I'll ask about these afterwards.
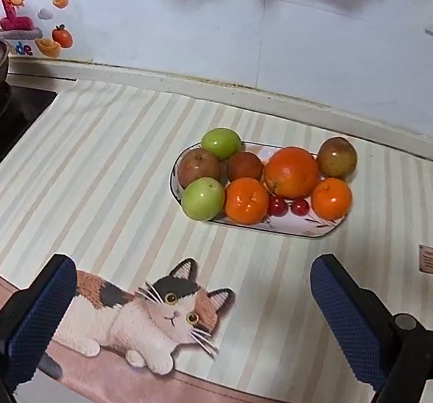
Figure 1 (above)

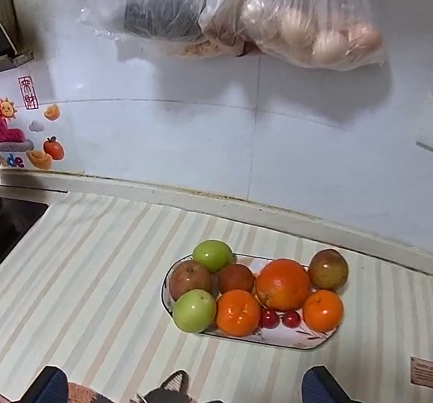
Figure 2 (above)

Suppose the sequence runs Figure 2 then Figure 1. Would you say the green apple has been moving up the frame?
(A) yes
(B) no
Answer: A
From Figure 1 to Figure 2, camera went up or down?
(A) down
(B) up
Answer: B
